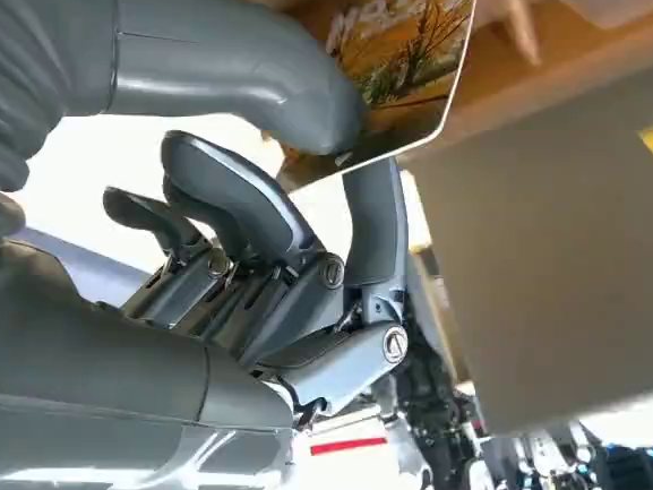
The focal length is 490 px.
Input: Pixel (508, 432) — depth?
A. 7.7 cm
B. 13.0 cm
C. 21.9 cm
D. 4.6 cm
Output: C
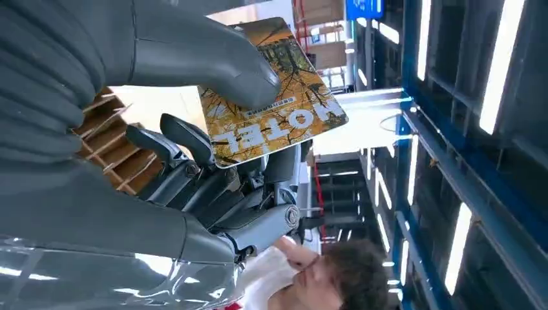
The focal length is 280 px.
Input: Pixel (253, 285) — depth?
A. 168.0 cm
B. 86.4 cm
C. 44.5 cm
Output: B
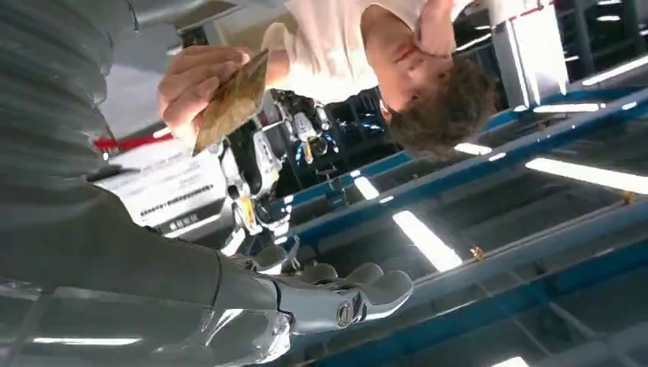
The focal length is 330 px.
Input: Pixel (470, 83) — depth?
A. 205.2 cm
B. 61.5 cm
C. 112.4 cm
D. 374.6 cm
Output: B
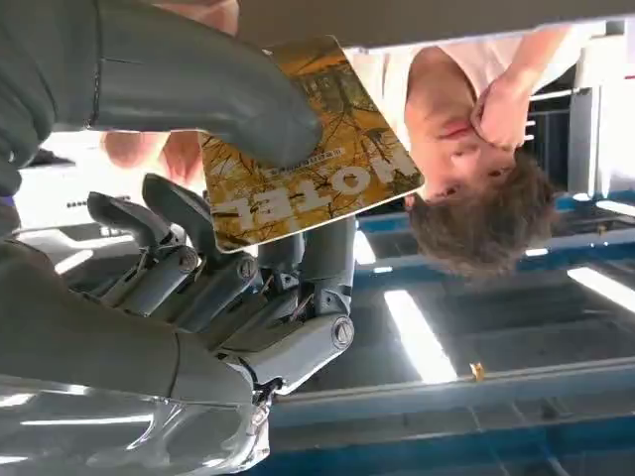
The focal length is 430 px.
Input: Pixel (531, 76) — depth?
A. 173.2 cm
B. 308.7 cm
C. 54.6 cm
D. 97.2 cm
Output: C
